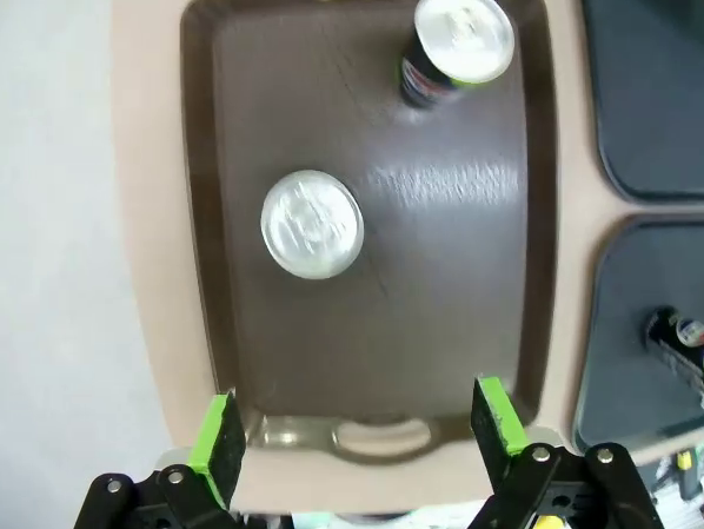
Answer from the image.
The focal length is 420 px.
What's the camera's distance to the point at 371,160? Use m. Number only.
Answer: 0.320
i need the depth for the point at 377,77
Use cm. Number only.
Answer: 30.5
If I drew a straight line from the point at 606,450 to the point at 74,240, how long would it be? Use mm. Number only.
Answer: 415
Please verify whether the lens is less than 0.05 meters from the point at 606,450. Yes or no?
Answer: No.
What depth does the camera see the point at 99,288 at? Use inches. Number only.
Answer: 13.7
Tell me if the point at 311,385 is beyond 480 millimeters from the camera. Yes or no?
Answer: No.
